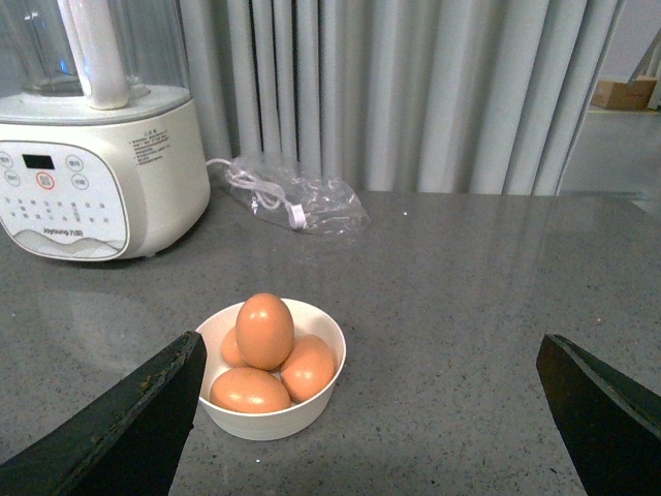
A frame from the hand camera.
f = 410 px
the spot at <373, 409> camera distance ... 31.3 centimetres
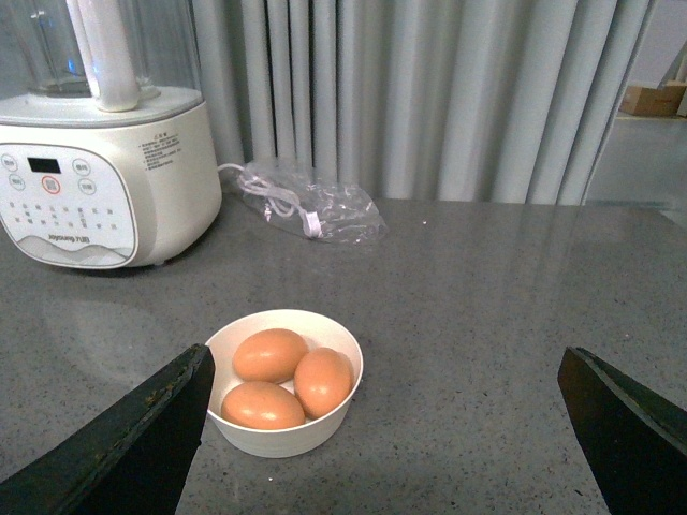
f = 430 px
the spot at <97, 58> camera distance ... 37.8 centimetres
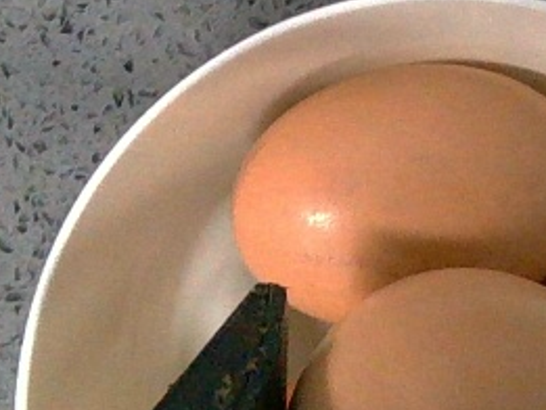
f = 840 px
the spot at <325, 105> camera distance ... 12.3 centimetres
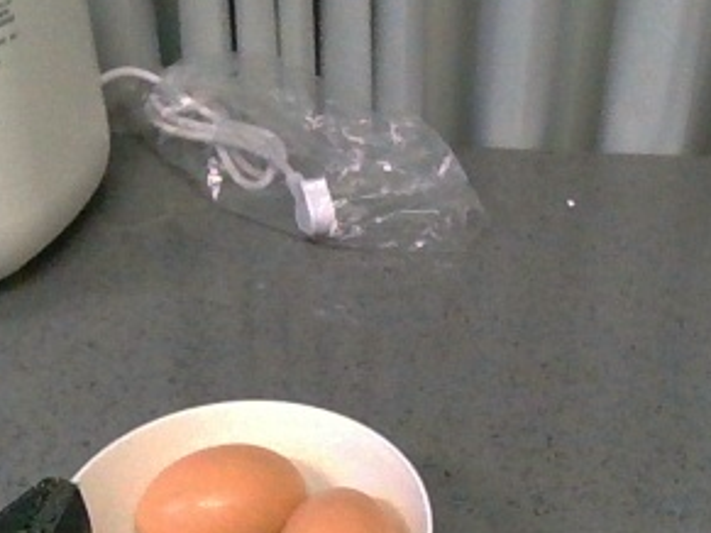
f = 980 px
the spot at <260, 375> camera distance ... 45.0 centimetres
